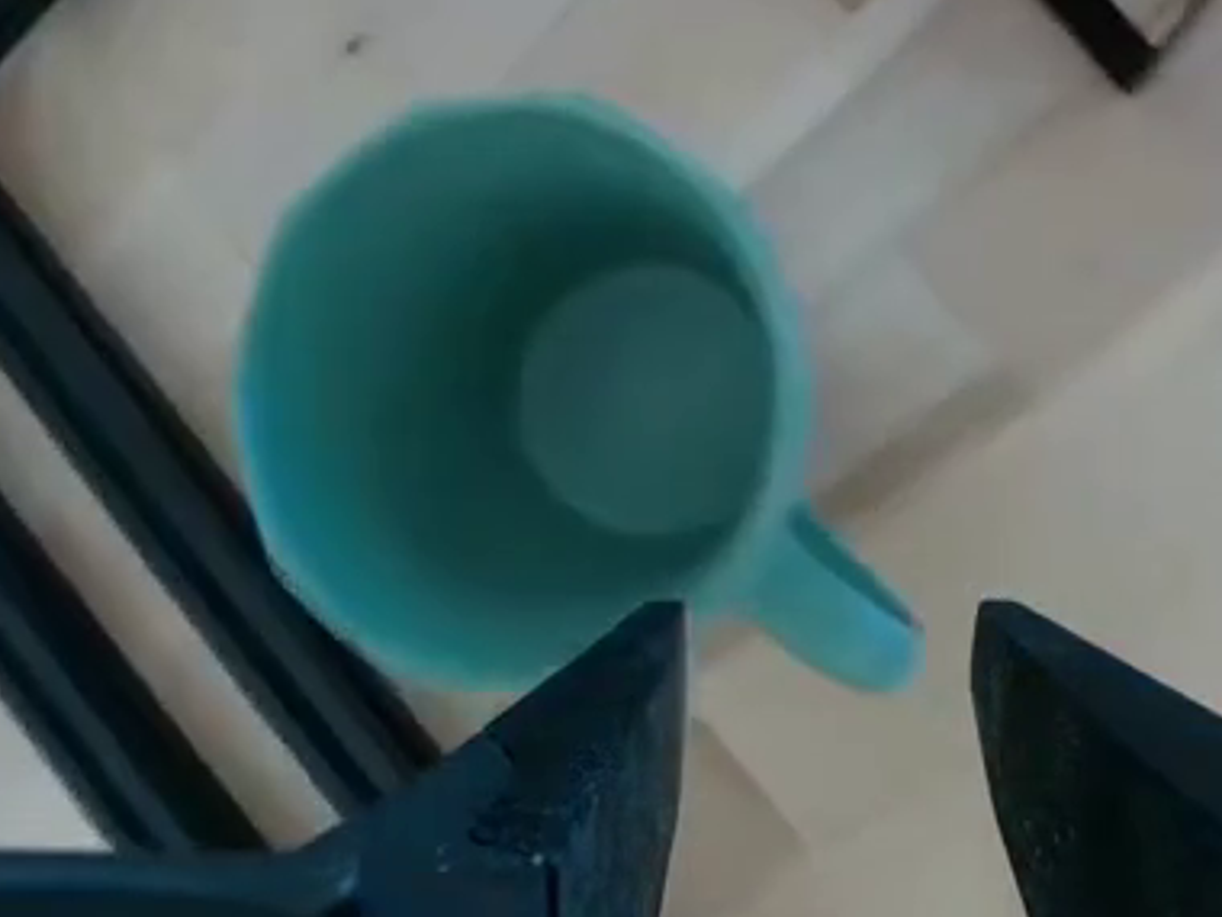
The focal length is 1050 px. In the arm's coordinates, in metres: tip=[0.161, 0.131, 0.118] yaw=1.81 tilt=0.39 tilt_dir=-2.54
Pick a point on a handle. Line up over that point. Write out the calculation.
Handle: pixel (837, 593)
Where the gripper would land: (844, 590)
Offset right in the image: about -0.001 m
Offset up in the image: about -0.001 m
Image right, in the arm's axes = (cos(yaw), sin(yaw)) = (cos(1.81), sin(1.81)) = (-0.237, 0.972)
Image up, in the arm's axes = (-sin(yaw), cos(yaw)) = (-0.972, -0.237)
Move = offset right * image right + offset up * image up = -0.001 * (-0.237, 0.972) + (-0.001) * (-0.972, -0.237) = (0.001, -0.001) m
Goal = tip + move = (0.161, 0.131) + (0.001, -0.001) = (0.162, 0.130) m
Distance to move = sqrt(0.001^2 + (-0.001)^2) = 0.001 m
Lined up before moving (within 0.02 m)? 0.001 < 0.02, so yes
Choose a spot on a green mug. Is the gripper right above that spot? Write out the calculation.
Green mug: pixel (522, 381)
Where the gripper would land: (844, 590)
Offset right in the image: about -0.078 m
Offset up in the image: about 0.040 m
Image right, in the arm's axes = (cos(yaw), sin(yaw)) = (cos(1.81), sin(1.81)) = (-0.237, 0.972)
Image up, in the arm's axes = (-sin(yaw), cos(yaw)) = (-0.972, -0.237)
Move = offset right * image right + offset up * image up = -0.078 * (-0.237, 0.972) + 0.040 * (-0.972, -0.237) = (-0.020, -0.085) m
Goal = tip + move = (0.161, 0.131) + (-0.020, -0.085) = (0.141, 0.046) m
Distance to move = sqrt((-0.020)^2 + (-0.085)^2) = 0.087 m
Lined up (within 0.02 m)? 0.087 >= 0.02, so no
